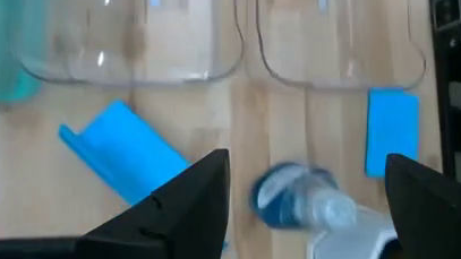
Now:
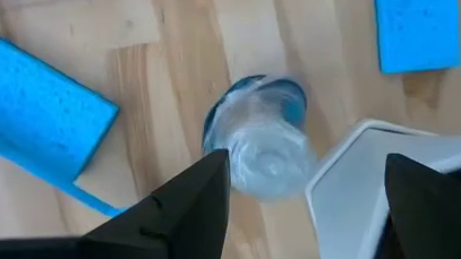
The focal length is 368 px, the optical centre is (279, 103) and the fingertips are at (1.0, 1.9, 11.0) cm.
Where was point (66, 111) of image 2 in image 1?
[157, 160]
